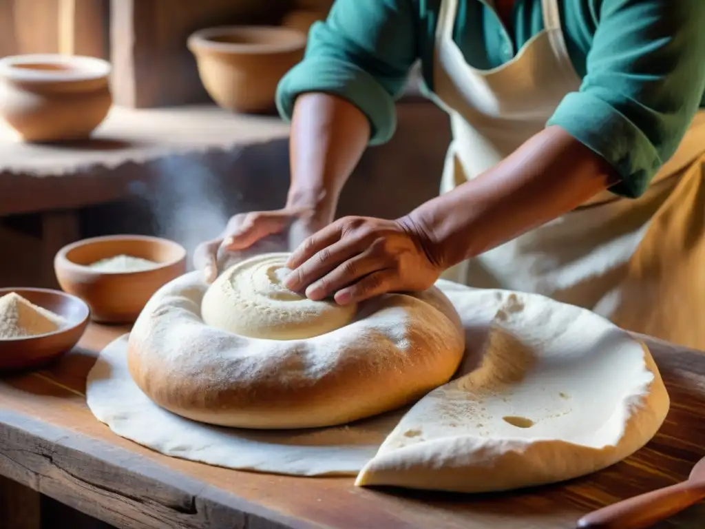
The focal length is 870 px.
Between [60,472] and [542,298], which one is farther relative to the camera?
[542,298]

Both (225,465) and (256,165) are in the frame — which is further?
(256,165)

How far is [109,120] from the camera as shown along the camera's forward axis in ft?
8.05

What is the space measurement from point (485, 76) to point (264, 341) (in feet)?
2.43

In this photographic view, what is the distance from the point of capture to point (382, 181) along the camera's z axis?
2.79 m

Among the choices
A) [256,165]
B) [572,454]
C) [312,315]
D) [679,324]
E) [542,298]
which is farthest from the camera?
[256,165]

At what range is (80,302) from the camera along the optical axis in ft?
4.47

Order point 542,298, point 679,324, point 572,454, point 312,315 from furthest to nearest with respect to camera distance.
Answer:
point 679,324
point 542,298
point 312,315
point 572,454

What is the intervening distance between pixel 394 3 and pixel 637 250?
25.9 inches

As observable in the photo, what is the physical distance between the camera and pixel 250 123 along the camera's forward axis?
2.55 metres

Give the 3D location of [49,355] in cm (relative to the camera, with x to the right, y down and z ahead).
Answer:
(-44, 13, 126)

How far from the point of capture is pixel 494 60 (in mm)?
1633

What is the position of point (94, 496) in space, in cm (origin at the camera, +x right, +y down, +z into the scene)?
(-31, 28, 104)

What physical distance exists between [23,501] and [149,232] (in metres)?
0.77

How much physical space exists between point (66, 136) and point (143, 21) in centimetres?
50

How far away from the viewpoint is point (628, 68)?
1.28 meters

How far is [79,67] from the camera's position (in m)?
2.28

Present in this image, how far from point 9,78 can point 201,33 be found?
27.3 inches

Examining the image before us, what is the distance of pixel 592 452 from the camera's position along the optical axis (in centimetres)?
102

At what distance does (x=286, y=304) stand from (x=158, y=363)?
0.63 ft

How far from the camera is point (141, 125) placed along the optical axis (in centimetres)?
244

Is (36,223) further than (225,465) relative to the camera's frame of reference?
Yes

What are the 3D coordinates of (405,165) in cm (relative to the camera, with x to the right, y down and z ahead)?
(17, -32, 281)
